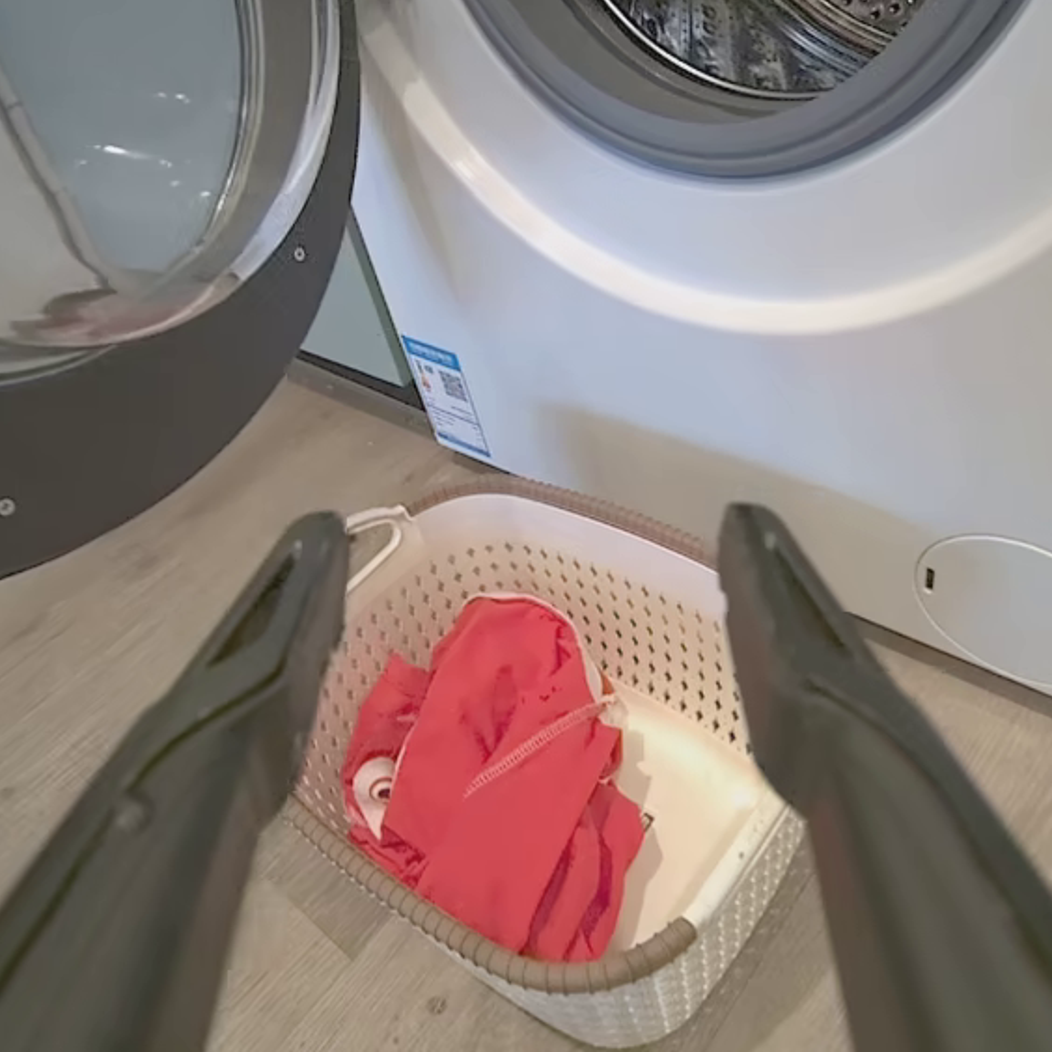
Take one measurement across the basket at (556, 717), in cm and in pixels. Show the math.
Actual size: about 23.3 cm
Edges: (417, 926), (679, 533)
Size in pixels = sqrt((679 - 417)^2 + (926 - 533)^2) = 472 px
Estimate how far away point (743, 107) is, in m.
0.453
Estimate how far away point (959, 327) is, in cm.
40.6
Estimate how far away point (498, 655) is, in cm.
50.8
